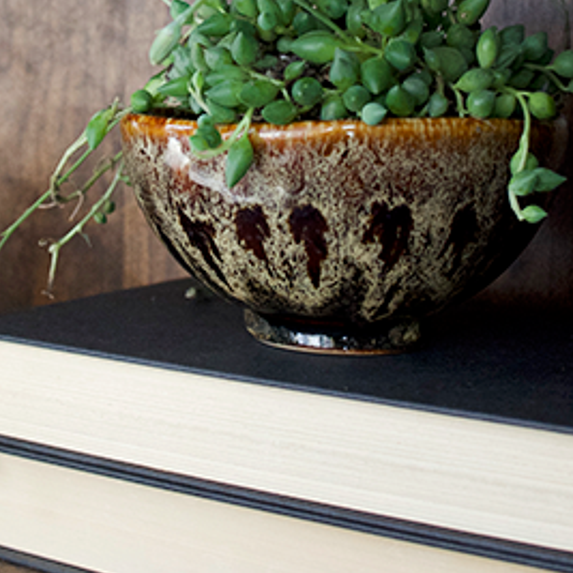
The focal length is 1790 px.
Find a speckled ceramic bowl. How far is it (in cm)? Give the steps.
Pixel: (340, 222)
Opposite edges: (147, 213), (537, 226)
Span in pixels = sqrt((537 - 147)**2 + (226 - 213)**2) = 390 px
Real span ~ 11.1 cm
Depth = focal length * real span / span in pixels = 1790 * 11.1 / 390 = 50.9 cm
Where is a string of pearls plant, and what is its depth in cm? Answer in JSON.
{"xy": [312, 78], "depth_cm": 50.6}
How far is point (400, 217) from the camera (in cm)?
49.9
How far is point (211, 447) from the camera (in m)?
0.49
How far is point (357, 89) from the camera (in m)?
0.49
